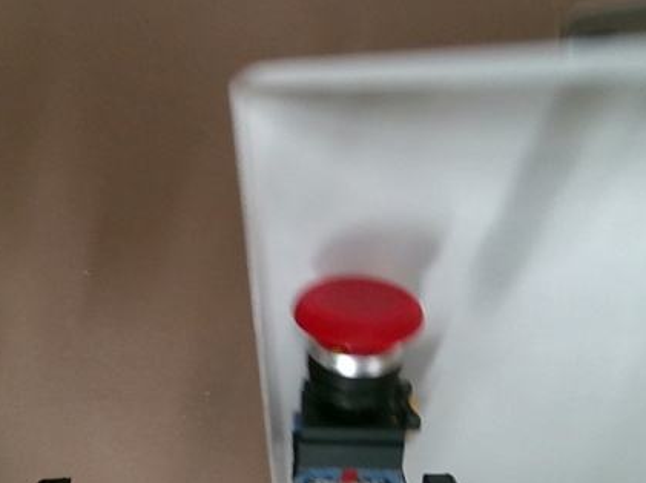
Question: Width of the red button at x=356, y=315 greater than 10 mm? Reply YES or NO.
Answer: YES

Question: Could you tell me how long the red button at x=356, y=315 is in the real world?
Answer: 40 mm

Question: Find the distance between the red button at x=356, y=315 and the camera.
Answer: 183 mm

